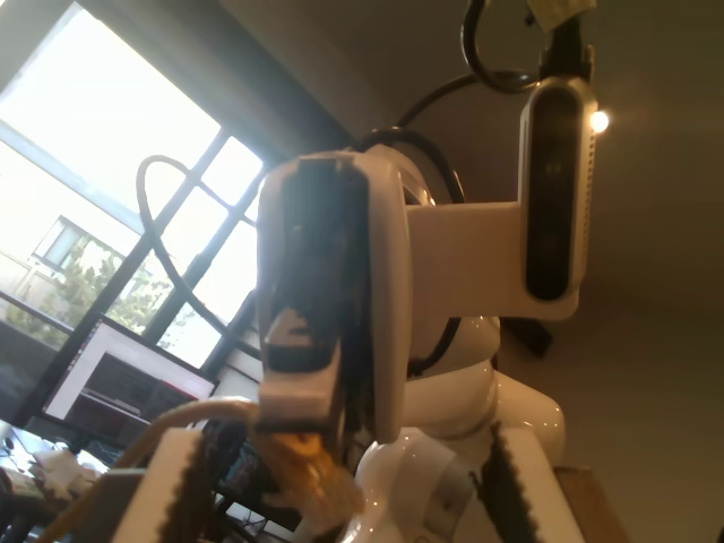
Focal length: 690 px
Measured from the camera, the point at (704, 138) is 203 centimeters away.
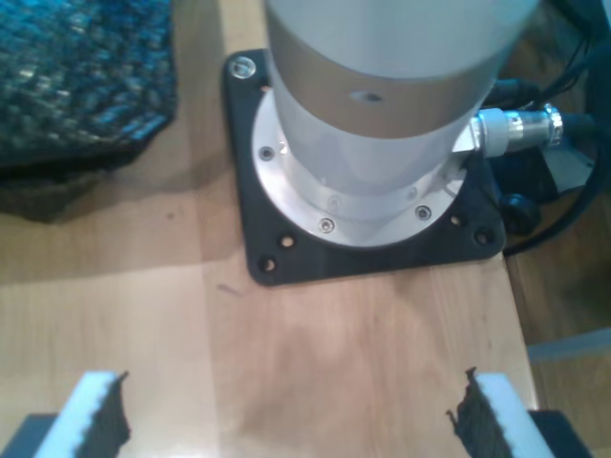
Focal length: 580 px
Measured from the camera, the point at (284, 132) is 28 centimeters away.
